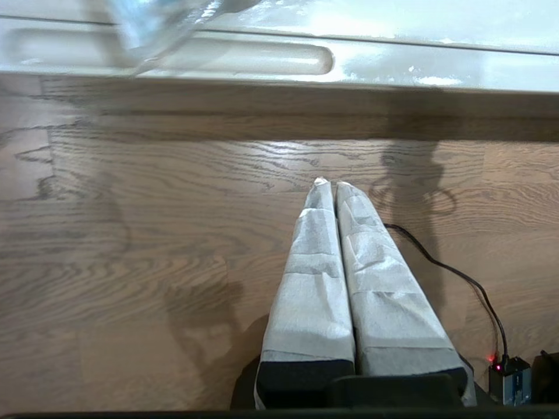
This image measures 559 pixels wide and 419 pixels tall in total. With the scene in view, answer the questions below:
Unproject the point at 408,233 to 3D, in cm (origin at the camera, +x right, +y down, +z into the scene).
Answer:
(30.6, 5.8, 88.3)

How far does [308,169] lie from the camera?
2.626 feet

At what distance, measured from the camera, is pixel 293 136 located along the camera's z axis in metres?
0.780

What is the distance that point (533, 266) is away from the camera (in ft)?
3.240

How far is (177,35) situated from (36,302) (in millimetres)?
768

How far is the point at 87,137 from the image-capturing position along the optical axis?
2.314 feet

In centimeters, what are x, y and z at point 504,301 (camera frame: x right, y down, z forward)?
(61.2, 25.0, 99.1)

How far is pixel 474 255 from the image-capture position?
0.937 metres

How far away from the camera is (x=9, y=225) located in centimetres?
70.9

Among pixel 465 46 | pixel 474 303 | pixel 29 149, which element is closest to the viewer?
pixel 465 46

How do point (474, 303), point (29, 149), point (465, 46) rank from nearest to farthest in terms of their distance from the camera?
point (465, 46), point (29, 149), point (474, 303)

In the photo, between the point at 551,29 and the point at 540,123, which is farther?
the point at 540,123

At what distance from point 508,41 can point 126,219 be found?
0.704 meters

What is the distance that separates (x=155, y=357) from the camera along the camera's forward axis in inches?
32.13

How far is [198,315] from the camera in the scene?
0.816 m

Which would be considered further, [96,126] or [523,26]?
[96,126]

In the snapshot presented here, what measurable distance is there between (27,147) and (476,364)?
3.827 feet

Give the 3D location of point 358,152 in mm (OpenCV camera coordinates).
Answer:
(171, -123, 816)

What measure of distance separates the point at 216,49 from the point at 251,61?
0.015m

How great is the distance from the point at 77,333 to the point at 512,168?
105.1 centimetres

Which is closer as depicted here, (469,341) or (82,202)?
(82,202)

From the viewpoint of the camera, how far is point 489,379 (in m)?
1.030

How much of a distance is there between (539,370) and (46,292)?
1.296 m
